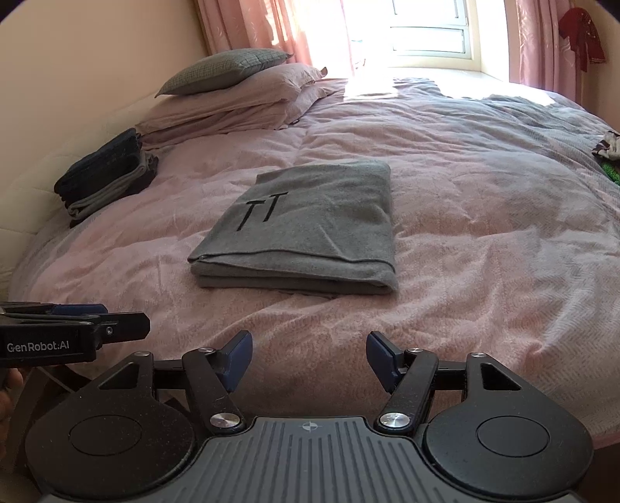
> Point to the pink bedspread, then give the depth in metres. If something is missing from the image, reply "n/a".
column 484, row 240, 0.306 m
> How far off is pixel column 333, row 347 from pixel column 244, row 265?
about 0.129 m
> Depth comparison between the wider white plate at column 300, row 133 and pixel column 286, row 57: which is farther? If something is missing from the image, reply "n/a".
n/a
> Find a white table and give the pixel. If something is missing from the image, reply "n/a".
n/a
